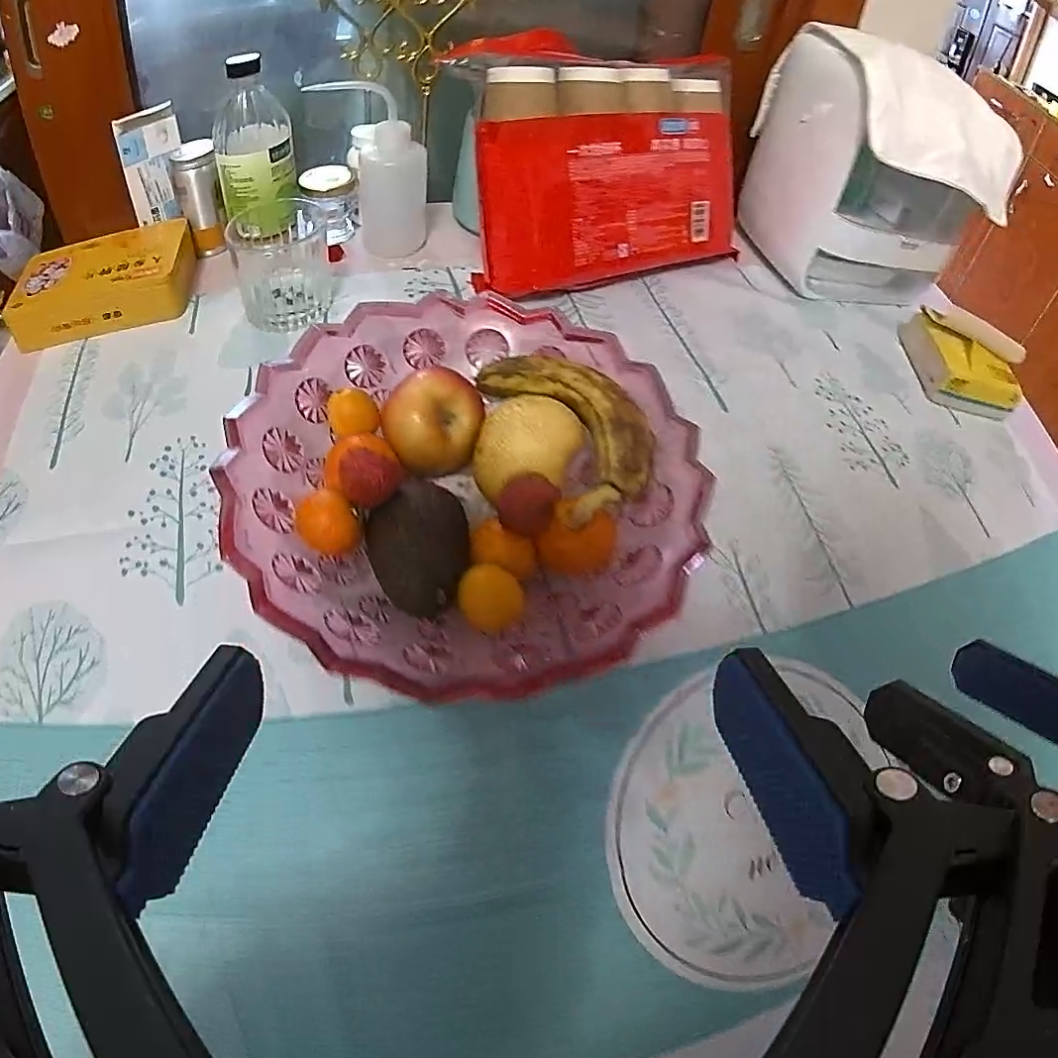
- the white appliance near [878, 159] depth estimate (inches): 15
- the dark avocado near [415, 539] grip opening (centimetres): 5
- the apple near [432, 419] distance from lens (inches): 14
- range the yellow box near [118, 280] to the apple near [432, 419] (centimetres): 33
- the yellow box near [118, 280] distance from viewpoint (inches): 17
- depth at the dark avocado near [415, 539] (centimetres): 31
